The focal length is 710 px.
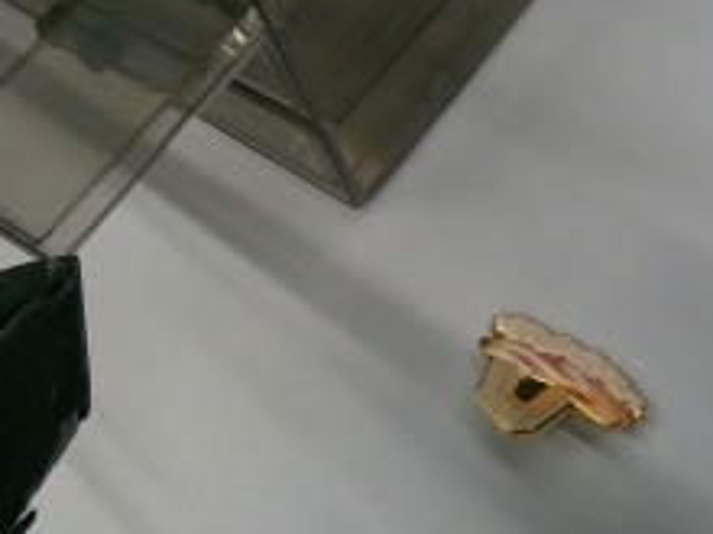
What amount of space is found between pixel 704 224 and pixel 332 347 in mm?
96

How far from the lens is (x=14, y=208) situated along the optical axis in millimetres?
112

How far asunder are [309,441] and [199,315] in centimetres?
4.8

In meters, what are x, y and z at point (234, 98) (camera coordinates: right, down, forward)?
(-0.033, -0.046, 0.188)

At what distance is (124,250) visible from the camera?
21.0 cm

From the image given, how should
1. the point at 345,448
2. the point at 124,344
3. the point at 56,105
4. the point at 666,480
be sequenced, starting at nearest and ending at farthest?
the point at 56,105
the point at 666,480
the point at 345,448
the point at 124,344

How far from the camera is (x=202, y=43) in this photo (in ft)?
0.414

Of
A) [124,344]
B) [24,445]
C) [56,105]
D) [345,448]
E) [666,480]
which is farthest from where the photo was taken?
[124,344]

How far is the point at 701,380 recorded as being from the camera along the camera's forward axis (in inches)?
6.02

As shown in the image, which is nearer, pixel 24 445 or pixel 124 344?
pixel 24 445

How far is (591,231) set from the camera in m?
0.176

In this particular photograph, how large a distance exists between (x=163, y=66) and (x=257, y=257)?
0.268 feet

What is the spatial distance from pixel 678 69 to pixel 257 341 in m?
0.135

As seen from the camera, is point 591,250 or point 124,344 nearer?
point 591,250

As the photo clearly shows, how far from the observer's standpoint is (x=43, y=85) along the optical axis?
0.107 meters

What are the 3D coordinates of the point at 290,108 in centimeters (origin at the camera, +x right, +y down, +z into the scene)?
(-1.6, -3.8, 16.5)

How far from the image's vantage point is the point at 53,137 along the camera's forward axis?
0.112m

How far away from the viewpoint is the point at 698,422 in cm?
14.9

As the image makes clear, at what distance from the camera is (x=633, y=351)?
0.525 ft

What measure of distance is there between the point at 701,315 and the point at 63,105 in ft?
0.454

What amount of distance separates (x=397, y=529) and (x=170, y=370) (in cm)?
7.3

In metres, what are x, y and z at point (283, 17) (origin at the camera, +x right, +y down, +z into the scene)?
(-0.014, -0.048, 0.133)
